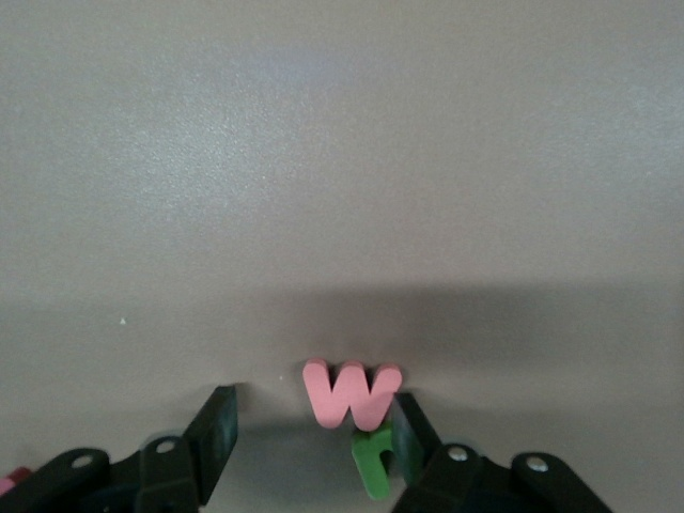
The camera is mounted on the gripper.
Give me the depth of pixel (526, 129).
around 153mm
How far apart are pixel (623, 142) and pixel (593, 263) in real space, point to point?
around 46mm
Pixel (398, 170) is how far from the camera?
around 154mm
